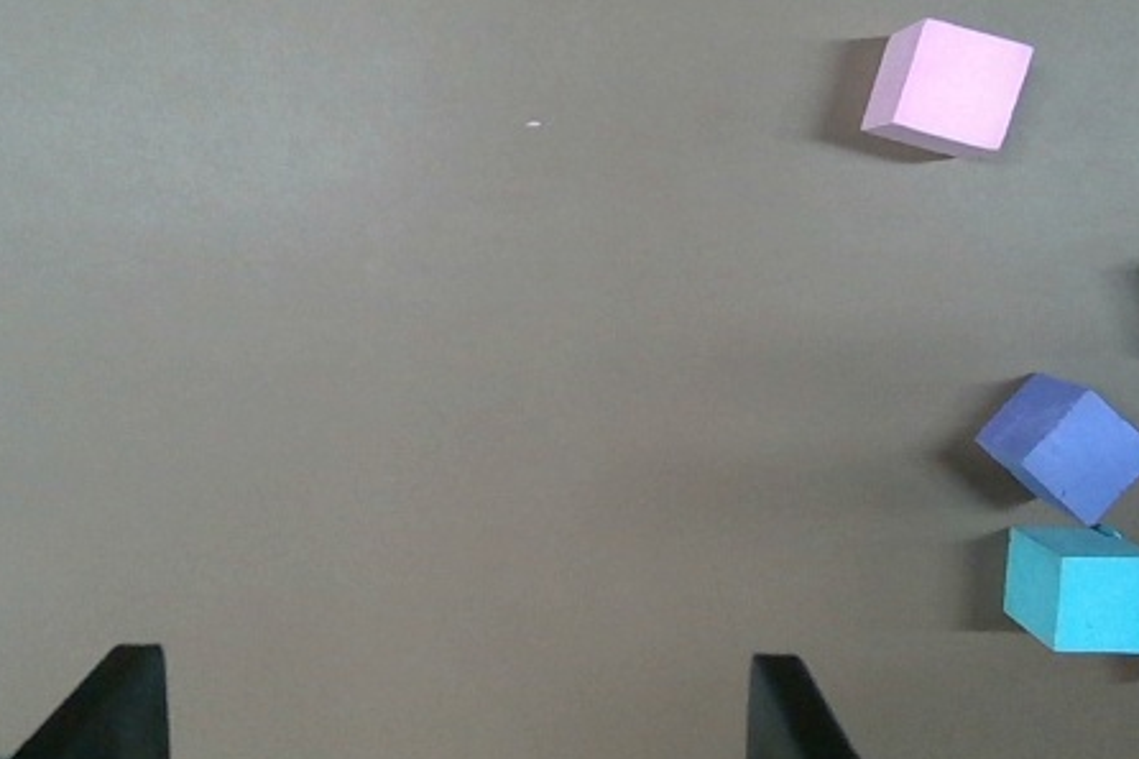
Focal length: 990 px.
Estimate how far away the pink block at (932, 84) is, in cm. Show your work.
True size ≈ 7.6 cm
Endpoints: (881, 69), (1013, 108)
Size in pixels = √((1013 - 881)² + (108 - 69)²) = 138 px
Depth = focal length × true size / size in pixels = 990 × 7.6 / 138 = 54.5 cm
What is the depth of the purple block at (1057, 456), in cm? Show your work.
True size ≈ 6.7 cm
Endpoints: (1029, 489), (1107, 401)
Size in pixels = √((1107 - 1029)² + (489 - 401)²) = 118 px
Depth = focal length × true size / size in pixels = 990 × 6.7 / 118 = 56.2 cm
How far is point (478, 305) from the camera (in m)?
0.624
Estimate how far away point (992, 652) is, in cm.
64.7
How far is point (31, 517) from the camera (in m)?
0.641
